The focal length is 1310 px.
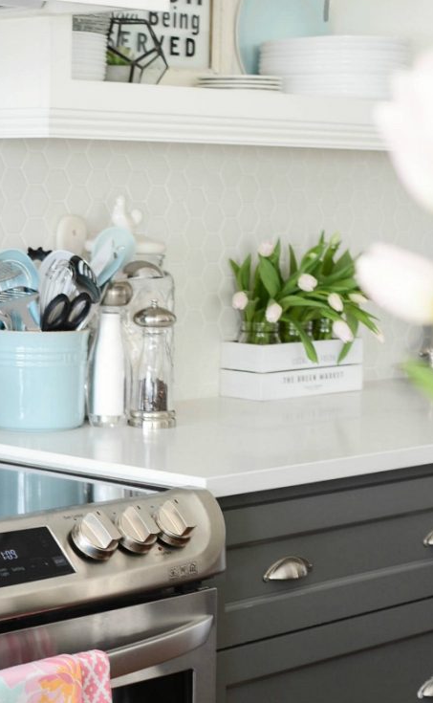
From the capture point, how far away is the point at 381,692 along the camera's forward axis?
2.41 metres

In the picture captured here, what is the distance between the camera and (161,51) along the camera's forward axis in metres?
2.64

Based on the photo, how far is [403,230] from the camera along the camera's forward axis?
341 cm

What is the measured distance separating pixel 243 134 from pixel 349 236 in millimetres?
793

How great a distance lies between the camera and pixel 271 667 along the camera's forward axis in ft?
7.19

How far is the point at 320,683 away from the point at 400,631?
0.21 metres

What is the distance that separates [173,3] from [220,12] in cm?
13

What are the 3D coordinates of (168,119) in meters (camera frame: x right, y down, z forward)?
(-0.09, -0.42, 2.39)

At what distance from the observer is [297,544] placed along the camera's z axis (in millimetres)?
2219

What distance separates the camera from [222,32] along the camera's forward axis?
281 centimetres

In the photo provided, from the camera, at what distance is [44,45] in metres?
2.21

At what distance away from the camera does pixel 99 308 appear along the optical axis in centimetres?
247

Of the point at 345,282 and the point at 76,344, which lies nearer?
the point at 76,344

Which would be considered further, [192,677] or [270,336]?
[270,336]

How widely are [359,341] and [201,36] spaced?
787 millimetres

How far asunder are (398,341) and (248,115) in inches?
41.1

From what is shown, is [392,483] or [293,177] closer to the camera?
[392,483]

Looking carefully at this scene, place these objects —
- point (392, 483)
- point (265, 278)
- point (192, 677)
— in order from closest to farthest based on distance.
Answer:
point (192, 677)
point (392, 483)
point (265, 278)

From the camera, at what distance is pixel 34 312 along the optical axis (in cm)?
241

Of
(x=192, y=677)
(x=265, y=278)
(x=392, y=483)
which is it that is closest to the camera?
(x=192, y=677)

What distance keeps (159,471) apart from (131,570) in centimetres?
28

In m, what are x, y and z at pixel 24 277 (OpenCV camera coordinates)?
(-0.35, -0.14, 2.41)

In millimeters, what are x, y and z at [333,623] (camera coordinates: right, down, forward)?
(205, 477, 2294)
